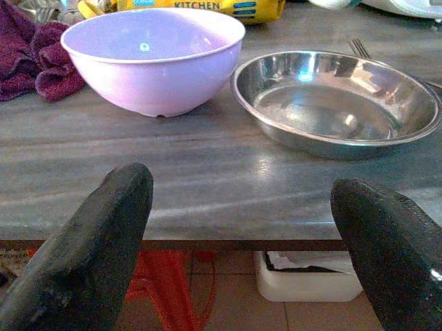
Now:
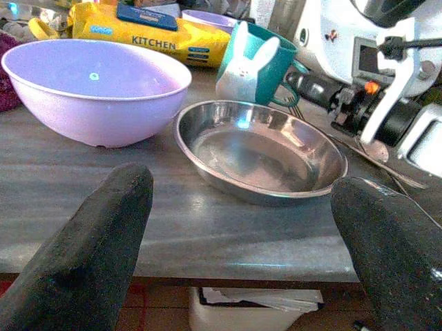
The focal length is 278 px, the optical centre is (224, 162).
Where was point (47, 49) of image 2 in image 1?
[98, 25]
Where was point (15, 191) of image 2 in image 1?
[90, 165]
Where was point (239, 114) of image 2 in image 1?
[300, 66]
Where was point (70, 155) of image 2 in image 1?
[133, 127]
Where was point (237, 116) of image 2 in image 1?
[298, 67]
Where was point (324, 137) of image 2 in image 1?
[405, 76]
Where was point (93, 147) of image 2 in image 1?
[153, 117]
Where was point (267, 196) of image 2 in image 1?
[347, 146]
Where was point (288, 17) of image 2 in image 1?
out of view
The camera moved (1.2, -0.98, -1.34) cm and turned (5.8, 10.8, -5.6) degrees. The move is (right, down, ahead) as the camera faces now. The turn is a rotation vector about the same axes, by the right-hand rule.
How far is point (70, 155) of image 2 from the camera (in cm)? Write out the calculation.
Match in image 1: (133, 127)
Lens distortion: small
Corrected for the turn = (133, 127) rotated by (-5.8, -10.8, 5.6) degrees = (75, 142)
Disparity in y = 142 - 155 = -13 px
Pixels from centre = 142 - 162 = -20 px
Depth = (focal length * move down - pixels from centre * move ahead) / disparity = (278 * (-0.98) - (-20) * (-1.34)) / (-13) = (-272.44 - 26.8) / (-13) = -299.24 / (-13) = 23.0 cm
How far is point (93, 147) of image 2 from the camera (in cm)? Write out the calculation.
Match in image 1: (153, 117)
Lens distortion: small
Corrected for the turn = (153, 117) rotated by (-5.8, -10.8, 5.6) degrees = (99, 134)
Disparity in y = 134 - 147 = -13 px
Pixels from centre = 134 - 162 = -28 px
Depth = (focal length * move down - pixels from centre * move ahead) / disparity = (278 * (-0.98) - (-28) * (-1.34)) / (-13) = (-272.44 - 37.52) / (-13) = -309.96 / (-13) = 23.8 cm
